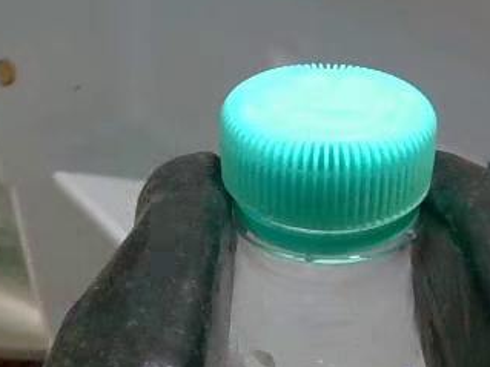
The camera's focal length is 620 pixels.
width of the ribbed teal cap located at (x=329, y=145) in scene: 0.03 m
the ribbed teal cap located at (x=329, y=145) observed depth: 0.07 m
